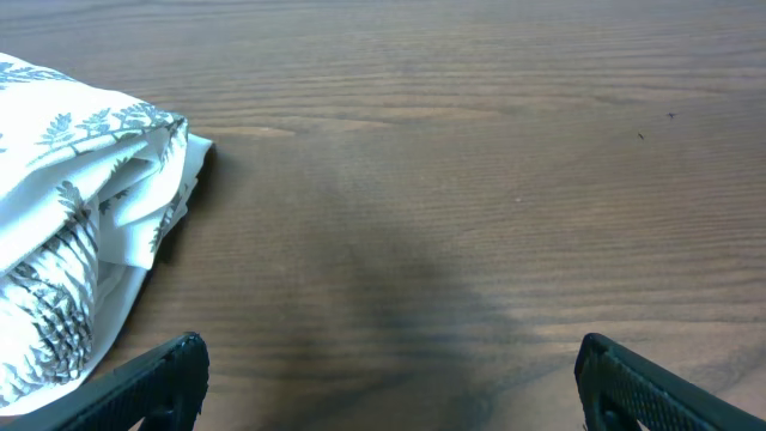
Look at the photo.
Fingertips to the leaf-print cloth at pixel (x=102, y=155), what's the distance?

14.7 cm.

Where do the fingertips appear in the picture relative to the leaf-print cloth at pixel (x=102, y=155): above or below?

Below.

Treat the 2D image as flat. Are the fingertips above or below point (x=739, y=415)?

Above.

